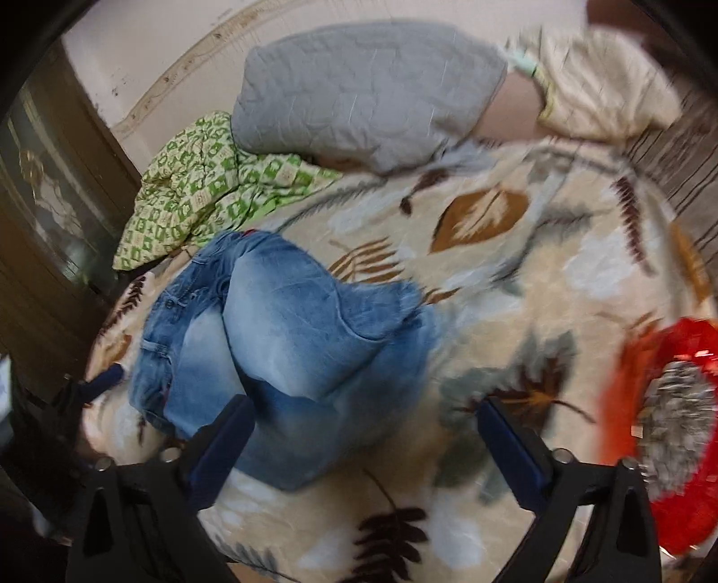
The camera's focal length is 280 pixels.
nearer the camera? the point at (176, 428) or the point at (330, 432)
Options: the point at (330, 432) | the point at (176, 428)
the point at (330, 432)
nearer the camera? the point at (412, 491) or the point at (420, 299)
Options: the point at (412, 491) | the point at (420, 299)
the point at (412, 491)
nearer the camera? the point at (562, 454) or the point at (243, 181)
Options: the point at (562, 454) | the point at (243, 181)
the point at (562, 454)
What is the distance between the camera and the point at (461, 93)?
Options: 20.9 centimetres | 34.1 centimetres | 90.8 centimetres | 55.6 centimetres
34.1 centimetres
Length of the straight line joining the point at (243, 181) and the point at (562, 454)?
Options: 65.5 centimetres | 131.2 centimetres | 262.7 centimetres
65.5 centimetres
